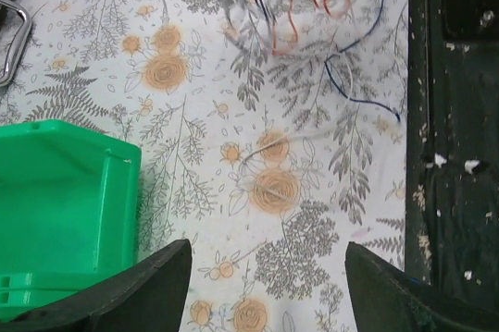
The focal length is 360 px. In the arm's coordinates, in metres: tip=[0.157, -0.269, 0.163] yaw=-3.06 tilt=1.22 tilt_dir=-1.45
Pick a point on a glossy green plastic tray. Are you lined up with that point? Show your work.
Glossy green plastic tray: at (61, 180)
Going straight down, the gripper lands at: (290, 290)
Offset right in the image ≈ -0.208 m
Offset up in the image ≈ 0.097 m
Image right, in the arm's axes = (cos(yaw), sin(yaw)) = (cos(-3.06), sin(-3.06)) = (-0.997, -0.082)
Image up, in the arm's axes = (-sin(yaw), cos(yaw)) = (0.082, -0.997)
Move = offset right × image right + offset up × image up = -0.208 × (-0.997, -0.082) + 0.097 × (0.082, -0.997) = (0.215, -0.080) m
Target = tip + move = (0.157, -0.269) + (0.215, -0.080) = (0.372, -0.349) m
Length of the move = √(0.215² + (-0.080)²) = 0.229 m
Lined up (within 0.02 m)? 0.229 ≥ 0.02, so no
